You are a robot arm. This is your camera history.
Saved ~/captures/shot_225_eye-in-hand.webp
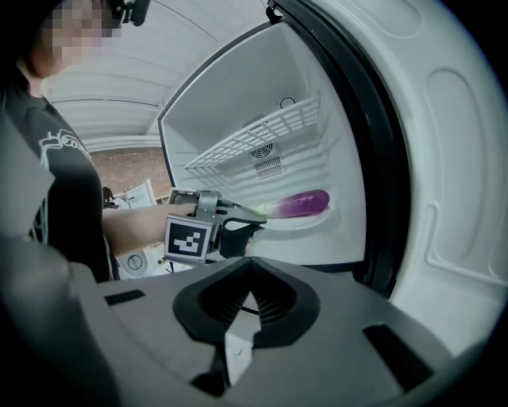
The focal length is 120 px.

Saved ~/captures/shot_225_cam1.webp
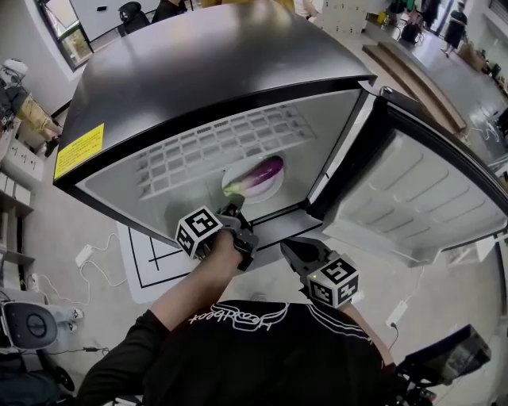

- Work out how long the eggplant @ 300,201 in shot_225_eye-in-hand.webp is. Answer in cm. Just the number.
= 15.1
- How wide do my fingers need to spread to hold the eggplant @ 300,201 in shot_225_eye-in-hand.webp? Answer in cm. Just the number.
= 4.4
